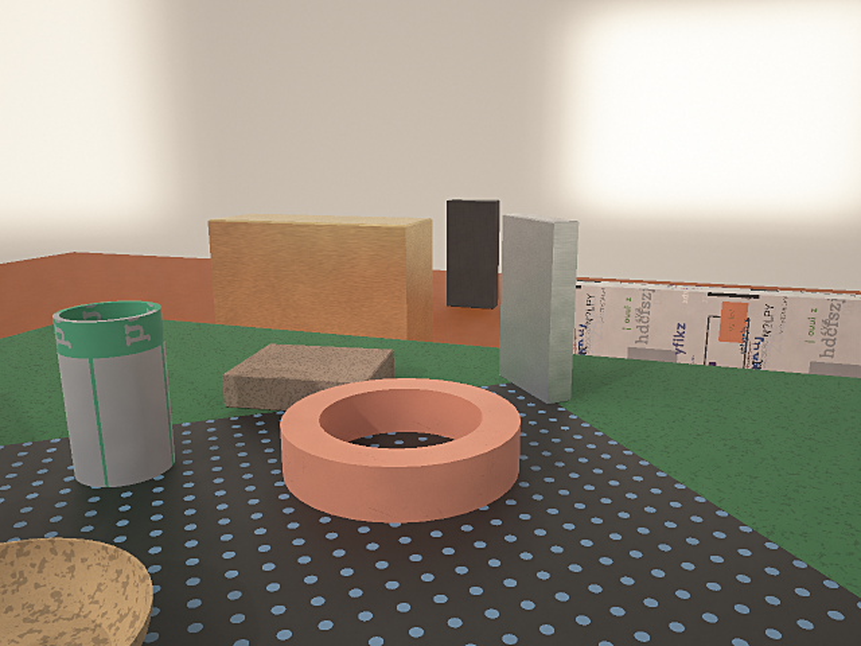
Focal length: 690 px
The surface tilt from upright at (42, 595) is 50 deg.
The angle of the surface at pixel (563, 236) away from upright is 0 deg.
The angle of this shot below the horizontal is 14 deg.
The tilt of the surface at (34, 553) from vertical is 15 deg.
